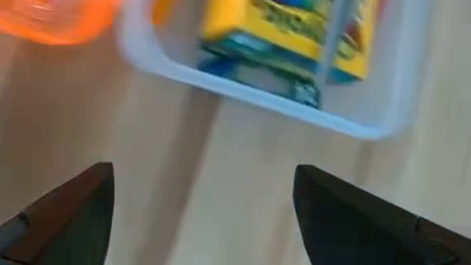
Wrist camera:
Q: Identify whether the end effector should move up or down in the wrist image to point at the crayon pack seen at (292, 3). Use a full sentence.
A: Aiming the end effector at the crayon pack seen at (292, 3) requires, in the camera image, a move up.
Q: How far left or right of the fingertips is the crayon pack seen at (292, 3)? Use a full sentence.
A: The left/right gap between the gripper fingers and the crayon pack seen at (292, 3) measures 39 mm to the right.
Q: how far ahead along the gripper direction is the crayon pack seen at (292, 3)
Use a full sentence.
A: Measured along the approach axis, the fingertips are short of the crayon pack seen at (292, 3) by 81 mm.
